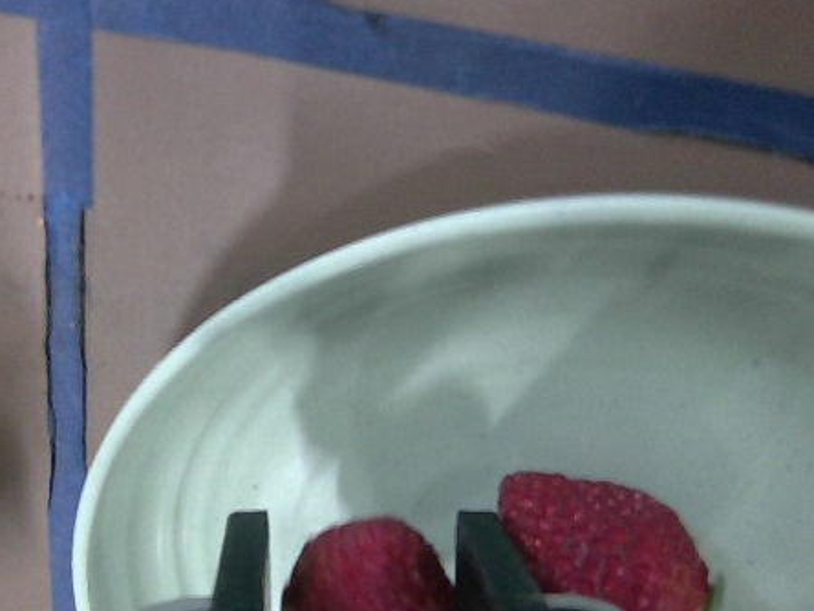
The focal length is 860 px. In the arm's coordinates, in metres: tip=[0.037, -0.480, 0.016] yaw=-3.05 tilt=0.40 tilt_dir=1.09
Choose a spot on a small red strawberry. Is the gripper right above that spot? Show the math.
Small red strawberry: pixel (368, 600)
Where the gripper would land: (365, 558)
Gap right in the image ≈ 0.004 m
Gap up in the image ≈ 0.010 m (measured in the arm's xy plane; from this camera angle, the point appears below the landing spot)
Image right, in the arm's axes = (cos(yaw), sin(yaw)) = (cos(-3.05), sin(-3.05)) = (-0.996, -0.091)
Image up, in the arm's axes = (-sin(yaw), cos(yaw)) = (0.091, -0.996)
Move = gap right × image right + gap up × image up = 0.004 × (-0.996, -0.091) + 0.010 × (0.091, -0.996) = (-0.003, -0.010) m
New position = tip + move = (0.037, -0.480) + (-0.003, -0.010) = (0.034, -0.490) m
Length of the move = √((-0.003)² + (-0.010)²) = 0.010 m
Lined up (within 0.02 m)? 0.010 < 0.02, so yes
